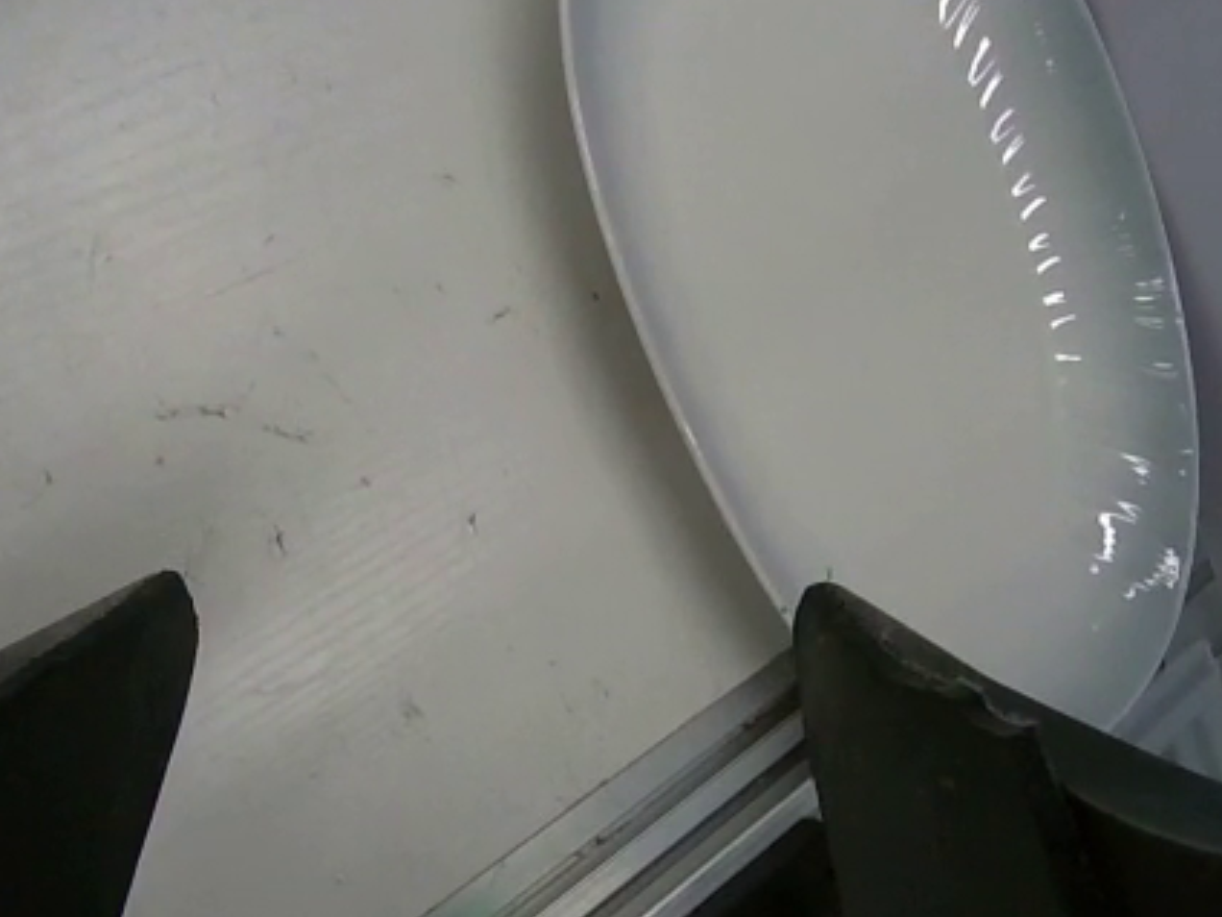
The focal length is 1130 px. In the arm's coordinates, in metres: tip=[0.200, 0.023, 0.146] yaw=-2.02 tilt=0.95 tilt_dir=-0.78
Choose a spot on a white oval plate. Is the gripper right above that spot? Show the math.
White oval plate: pixel (874, 194)
Spot straight below the gripper: (278, 545)
Gap right in the picture ≈ 0.179 m
Gap up in the picture ≈ 0.104 m
Picture right, in the arm's axes = (cos(yaw), sin(yaw)) = (cos(-2.02), sin(-2.02)) = (-0.434, -0.901)
Picture up, in the arm's axes = (-sin(yaw), cos(yaw)) = (0.901, -0.434)
Move = gap right × picture right + gap up × picture up = 0.179 × (-0.434, -0.901) + 0.104 × (0.901, -0.434) = (0.016, -0.206) m
New position = tip + move = (0.200, 0.023) + (0.016, -0.206) = (0.216, -0.183) m
Distance to move = √(0.016² + (-0.206)²) = 0.207 m
Lined up (within 0.02 m)? 0.207 ≥ 0.02, so no
